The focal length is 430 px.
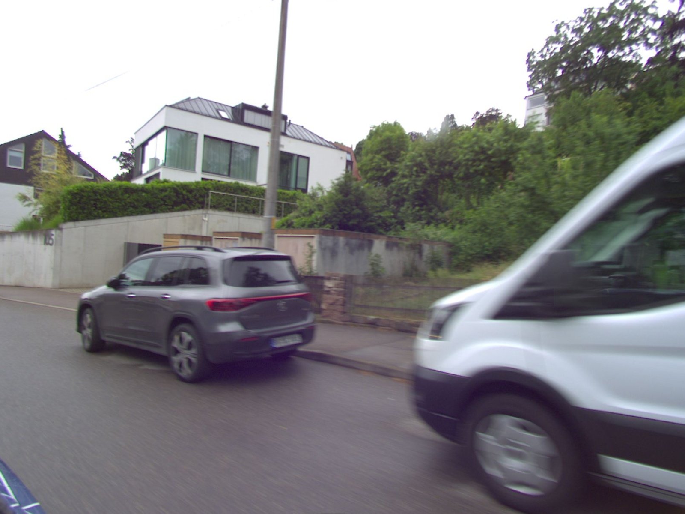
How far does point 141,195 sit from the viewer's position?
68.9 feet

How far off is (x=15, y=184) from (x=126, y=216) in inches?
1039

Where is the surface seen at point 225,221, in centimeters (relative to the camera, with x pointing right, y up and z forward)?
(-629, 185, 2282)

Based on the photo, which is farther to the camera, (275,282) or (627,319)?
(275,282)

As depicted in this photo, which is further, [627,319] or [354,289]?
[354,289]

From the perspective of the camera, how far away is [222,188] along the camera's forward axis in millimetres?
23051

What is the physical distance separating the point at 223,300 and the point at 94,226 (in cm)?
1809

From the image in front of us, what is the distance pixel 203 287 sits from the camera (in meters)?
5.21

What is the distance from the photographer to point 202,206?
919 inches

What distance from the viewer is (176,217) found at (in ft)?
71.8

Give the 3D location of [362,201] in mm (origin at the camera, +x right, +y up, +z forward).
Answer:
(919, 2507, 20053)

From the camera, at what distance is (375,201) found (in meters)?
21.8

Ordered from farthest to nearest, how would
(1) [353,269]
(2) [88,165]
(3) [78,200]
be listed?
(2) [88,165] > (3) [78,200] > (1) [353,269]

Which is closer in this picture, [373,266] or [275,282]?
[275,282]

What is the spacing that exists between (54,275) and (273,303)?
18.2 meters

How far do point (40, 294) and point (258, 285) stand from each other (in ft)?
53.5

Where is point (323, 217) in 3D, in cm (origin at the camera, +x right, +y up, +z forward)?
(-87, 178, 1990)

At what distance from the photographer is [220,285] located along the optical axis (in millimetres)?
5070

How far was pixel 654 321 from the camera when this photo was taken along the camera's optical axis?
7.02ft

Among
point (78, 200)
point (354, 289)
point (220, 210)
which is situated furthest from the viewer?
point (220, 210)

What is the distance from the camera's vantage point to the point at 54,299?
15717 mm

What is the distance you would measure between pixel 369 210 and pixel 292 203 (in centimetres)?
721

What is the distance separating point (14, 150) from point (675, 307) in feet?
164
